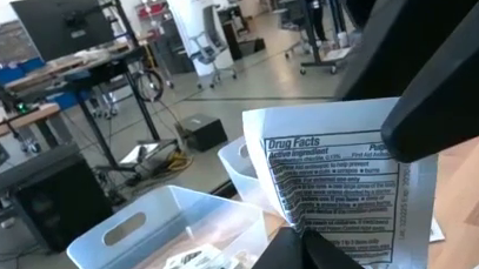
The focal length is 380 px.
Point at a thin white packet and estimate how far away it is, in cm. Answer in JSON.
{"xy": [344, 193], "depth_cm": 10.2}
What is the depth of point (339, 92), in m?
0.10
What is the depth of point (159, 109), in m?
4.31
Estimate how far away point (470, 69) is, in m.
0.08
